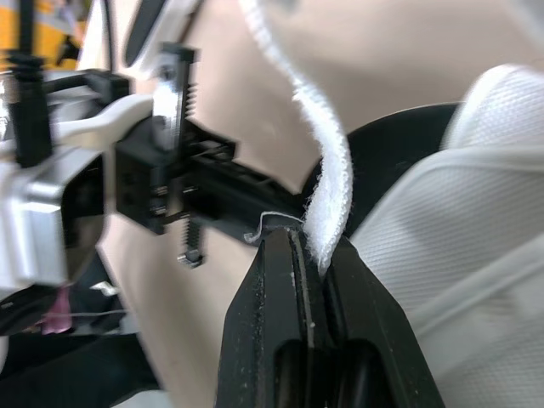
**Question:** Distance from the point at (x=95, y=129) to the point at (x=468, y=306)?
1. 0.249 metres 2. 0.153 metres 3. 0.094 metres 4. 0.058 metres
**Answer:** 2

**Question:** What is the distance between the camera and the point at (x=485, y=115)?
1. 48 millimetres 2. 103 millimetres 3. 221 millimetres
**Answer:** 2

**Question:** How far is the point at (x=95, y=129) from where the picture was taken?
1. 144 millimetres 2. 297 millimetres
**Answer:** 1

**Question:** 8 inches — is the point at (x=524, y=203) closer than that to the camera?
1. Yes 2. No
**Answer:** 1

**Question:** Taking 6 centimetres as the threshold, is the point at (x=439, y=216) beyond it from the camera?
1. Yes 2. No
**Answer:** 1

